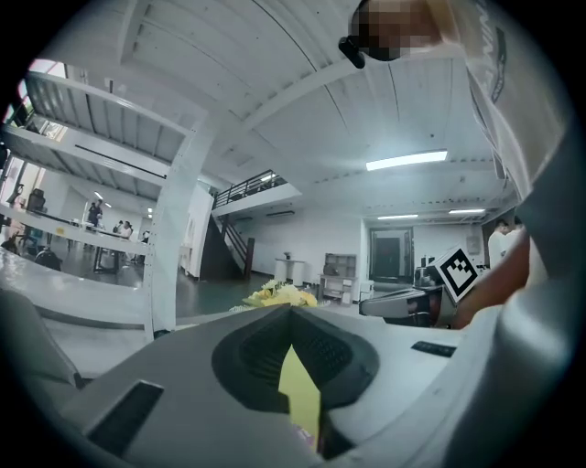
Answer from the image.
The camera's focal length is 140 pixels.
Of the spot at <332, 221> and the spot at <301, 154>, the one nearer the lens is the spot at <301, 154>.
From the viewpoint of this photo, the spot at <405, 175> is 2.32 metres away.
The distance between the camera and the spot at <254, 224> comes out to 5.94 metres.
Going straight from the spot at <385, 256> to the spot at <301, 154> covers 5.75 metres.
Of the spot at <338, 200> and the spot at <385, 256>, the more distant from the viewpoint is the spot at <385, 256>.
